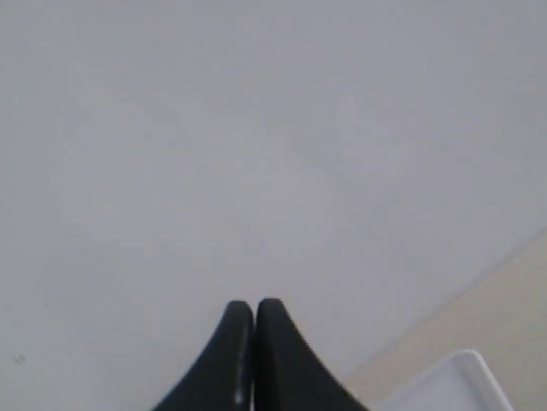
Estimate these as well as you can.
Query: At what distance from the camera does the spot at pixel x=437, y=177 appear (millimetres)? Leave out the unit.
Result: 642
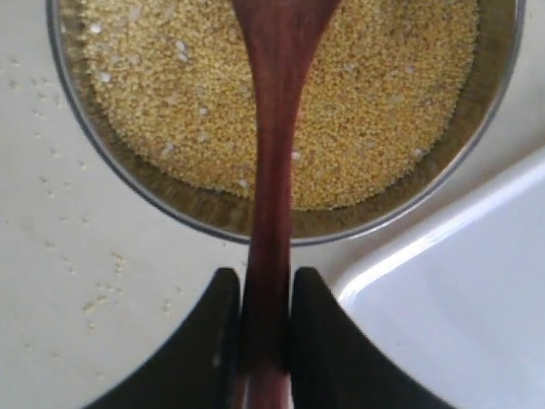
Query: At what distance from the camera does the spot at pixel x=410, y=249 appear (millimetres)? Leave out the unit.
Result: 240
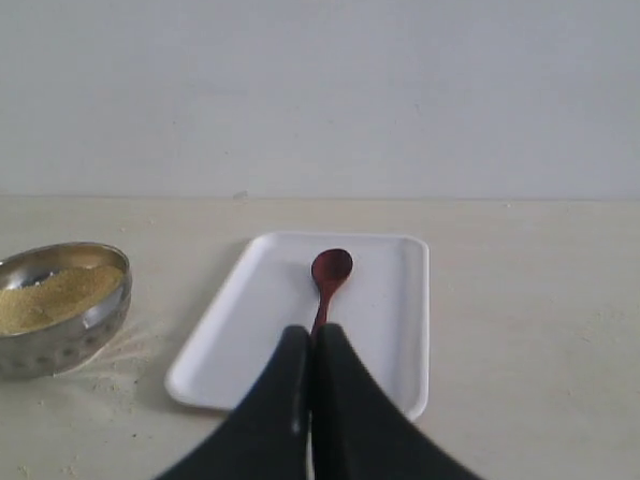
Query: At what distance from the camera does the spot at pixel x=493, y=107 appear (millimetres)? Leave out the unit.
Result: 615
